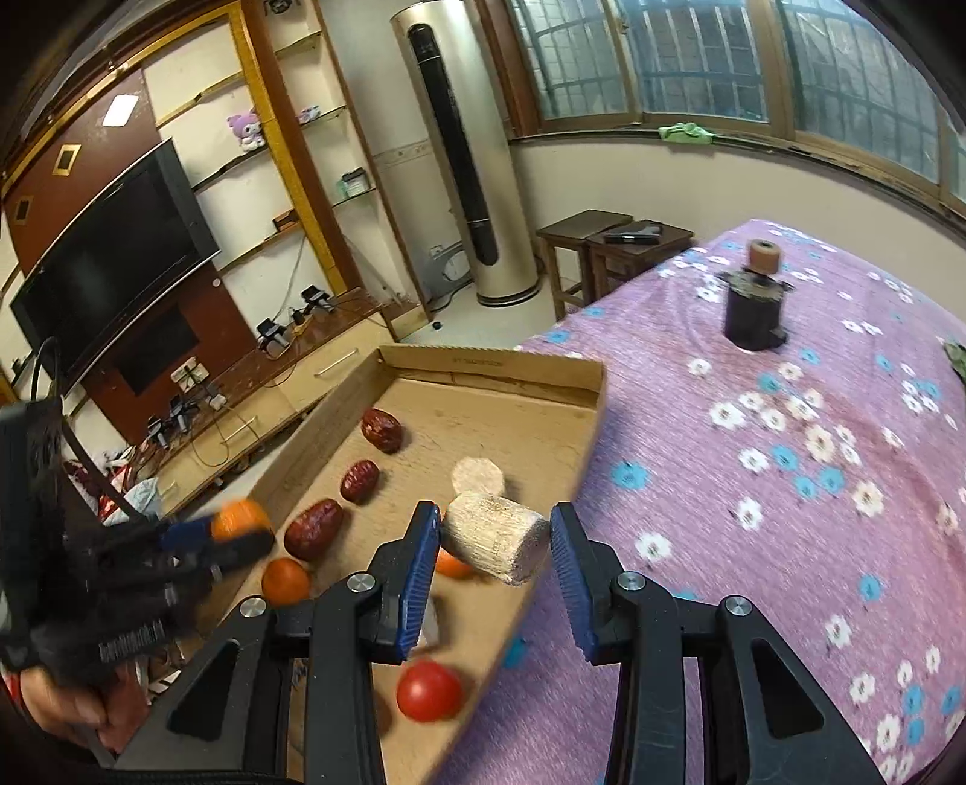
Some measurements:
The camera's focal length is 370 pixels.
In a Ken Burns effect going from the orange at (239, 516) to the pale cylindrical chunk, does the view drift right or left?
a) left
b) right
Answer:
b
Turn this photo 90° to the right: does the orange at (239, 516) end up below or above the pale cylindrical chunk?
a) above
b) below
Answer:
a
